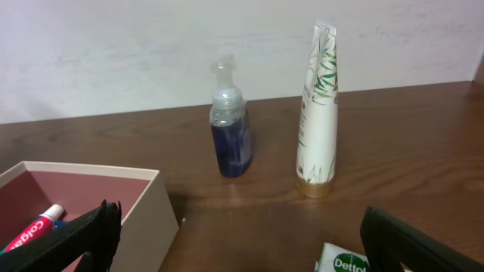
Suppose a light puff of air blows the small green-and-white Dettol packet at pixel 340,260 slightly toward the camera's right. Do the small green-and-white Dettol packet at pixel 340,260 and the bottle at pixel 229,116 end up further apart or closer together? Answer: further apart
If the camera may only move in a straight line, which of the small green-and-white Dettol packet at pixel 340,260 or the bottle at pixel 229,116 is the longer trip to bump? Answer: the bottle
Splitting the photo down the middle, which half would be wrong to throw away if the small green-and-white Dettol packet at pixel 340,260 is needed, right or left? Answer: right
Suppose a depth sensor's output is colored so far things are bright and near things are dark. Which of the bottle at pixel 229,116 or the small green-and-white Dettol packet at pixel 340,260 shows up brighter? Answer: the bottle
